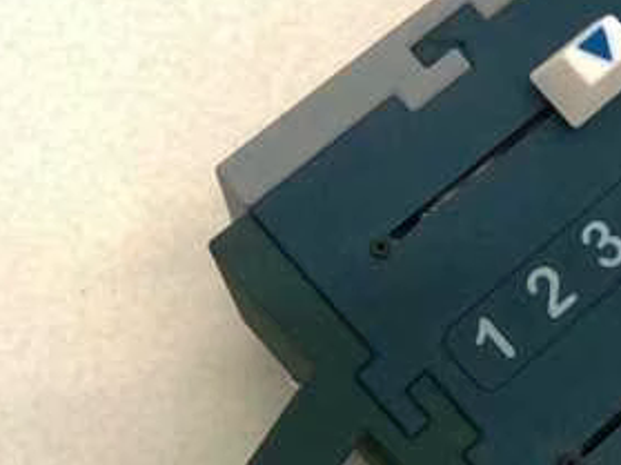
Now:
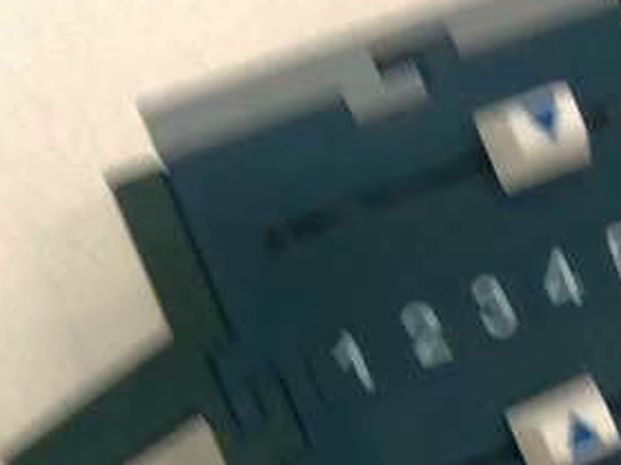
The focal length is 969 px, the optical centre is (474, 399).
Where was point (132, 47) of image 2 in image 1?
hidden
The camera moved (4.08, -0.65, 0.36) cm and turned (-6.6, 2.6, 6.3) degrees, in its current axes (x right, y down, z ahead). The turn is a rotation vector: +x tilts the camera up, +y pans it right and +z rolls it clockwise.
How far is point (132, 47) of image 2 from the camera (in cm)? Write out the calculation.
Same point in image 1: hidden, so can't triangulate
Depth ≈ 26.2 cm
